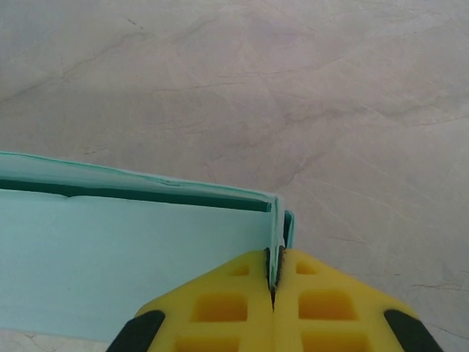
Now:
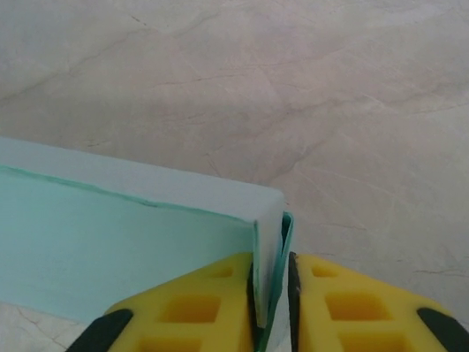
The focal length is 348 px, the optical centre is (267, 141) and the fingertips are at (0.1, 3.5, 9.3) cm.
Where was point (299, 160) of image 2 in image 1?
[299, 172]
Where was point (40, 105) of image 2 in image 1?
[33, 110]
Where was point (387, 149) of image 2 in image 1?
[386, 162]
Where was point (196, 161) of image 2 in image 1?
[195, 171]
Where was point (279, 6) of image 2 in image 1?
[278, 12]
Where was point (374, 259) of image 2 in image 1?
[372, 273]
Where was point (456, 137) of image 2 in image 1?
[453, 151]
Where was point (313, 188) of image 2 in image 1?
[313, 200]
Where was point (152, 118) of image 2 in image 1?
[149, 125]
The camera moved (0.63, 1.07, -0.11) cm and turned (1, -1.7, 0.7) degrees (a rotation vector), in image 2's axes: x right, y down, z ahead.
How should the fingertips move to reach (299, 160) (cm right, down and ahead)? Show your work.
Match in image 1: (299, 172)
Lens distortion: small
Without the rotation = (299, 172) rotated by (-1, 1.7, -0.7) degrees = (310, 178)
Disparity in y = 178 - 160 = 18 px
Pixels from centre = 178 - 141 = 37 px
Depth = (focal length * move down - pixels from centre * move ahead) / disparity = (348 * 1.07 - 37 * (-0.11)) / 18 = (372.36 - (-4.07)) / 18 = 376.43 / 18 = 20.9 cm
Right of the camera = (x - centre x) * depth / focal length = (299 - 267) * 20.9 / 348 = 1.9 cm
Down from the camera = (y - centre y) * depth / focal length = (160 - 141) * 20.9 / 348 = 1.1 cm
From the fingertips = (right, down, depth) - fingertips = (1.9, 1.1, 20.9) - (0.1, 3.5, 9.3) = (1.8, -2.4, 11.6) cm
Would closing now pinch that exact spot? no
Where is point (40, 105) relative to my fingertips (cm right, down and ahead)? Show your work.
Match in image 1: (33, 110)
Lens distortion: small
Without the rotation = (33, 110) rotated by (-1, 1.7, -0.7) degrees = (48, 119)
Disparity in y = 119 - 105 = 14 px
Pixels from centre = 119 - 141 = -22 px
Depth = (focal length * move down - pixels from centre * move ahead) / disparity = (348 * 1.07 - (-22) * (-0.11)) / 14 = (372.36 - 2.42) / 14 = 369.94 / 14 = 26.4 cm
Right of the camera: about -17.4 cm
Down from the camera: about -2.8 cm
From the fingertips = (right, down, depth) - fingertips = (-17.4, -2.8, 26.4) - (0.1, 3.5, 9.3) = (-17.5, -6.3, 17.1) cm
Would closing now pinch that exact spot? no
